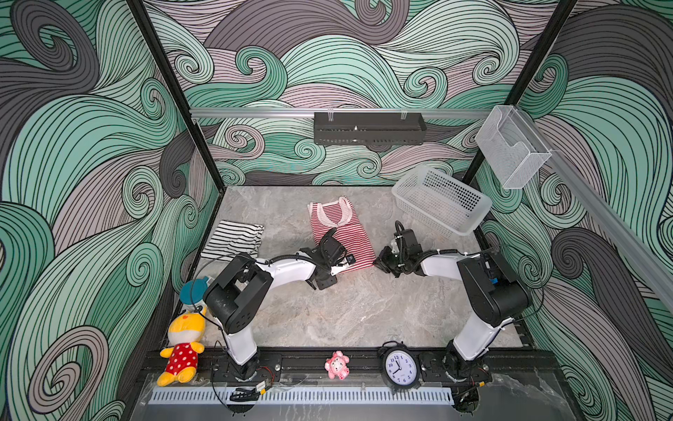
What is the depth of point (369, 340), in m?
0.802
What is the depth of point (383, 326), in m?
0.833
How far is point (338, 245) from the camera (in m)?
0.747
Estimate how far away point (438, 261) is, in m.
0.638
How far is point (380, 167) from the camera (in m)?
1.205
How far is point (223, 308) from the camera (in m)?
0.470
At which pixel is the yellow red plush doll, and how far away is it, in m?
(191, 321), 0.763 m
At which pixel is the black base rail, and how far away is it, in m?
(272, 365), 0.748 m
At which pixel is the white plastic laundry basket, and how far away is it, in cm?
(447, 203), 115.8 cm
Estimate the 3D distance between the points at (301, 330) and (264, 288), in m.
0.420
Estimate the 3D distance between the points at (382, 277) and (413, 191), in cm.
47.6
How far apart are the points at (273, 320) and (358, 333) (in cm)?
28.2
